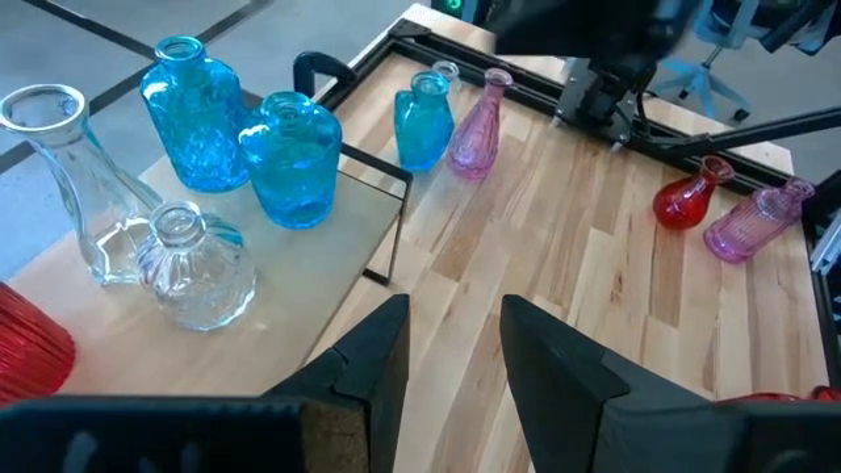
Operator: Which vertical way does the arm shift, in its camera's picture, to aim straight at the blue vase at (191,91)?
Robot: Shift up, then it points at the blue vase at (191,91).
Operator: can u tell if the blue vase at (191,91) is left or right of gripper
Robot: My answer: left.
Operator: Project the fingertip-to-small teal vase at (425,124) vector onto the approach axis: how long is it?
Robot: Still 44.4 centimetres.
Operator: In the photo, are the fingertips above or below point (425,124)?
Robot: In the photo, the fingertips are below point (425,124).
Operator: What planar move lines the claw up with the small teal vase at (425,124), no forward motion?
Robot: Shift 0.9 centimetres to the left and 1.1 centimetres up.
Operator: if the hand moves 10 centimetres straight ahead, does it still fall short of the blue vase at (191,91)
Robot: Yes.
